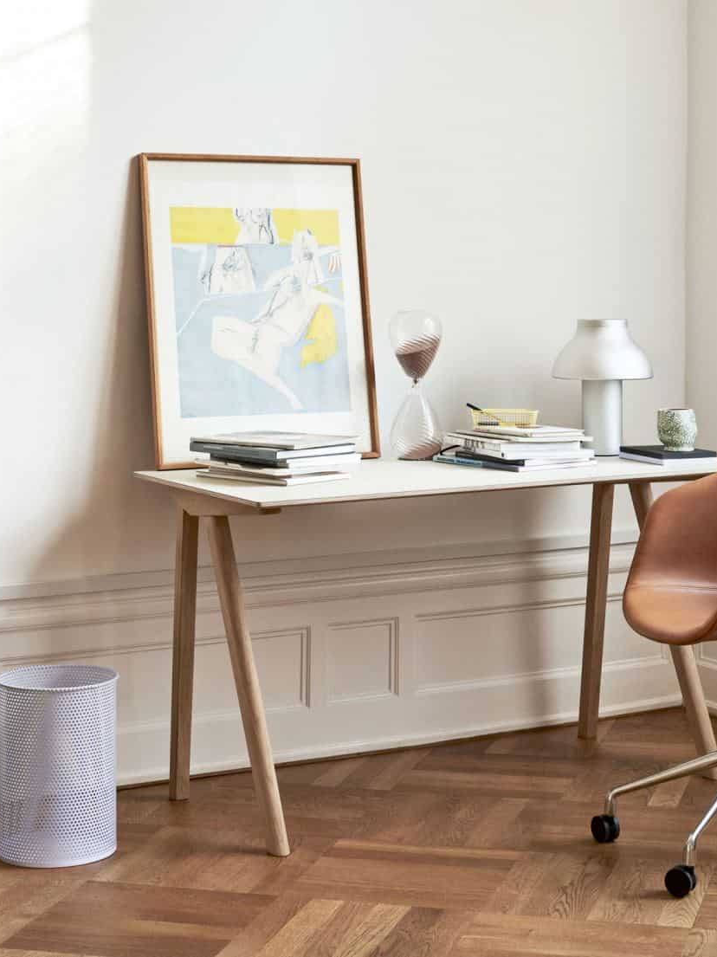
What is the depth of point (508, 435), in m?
3.588
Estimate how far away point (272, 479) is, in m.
3.225
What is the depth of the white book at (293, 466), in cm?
324.0
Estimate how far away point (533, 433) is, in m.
3.600
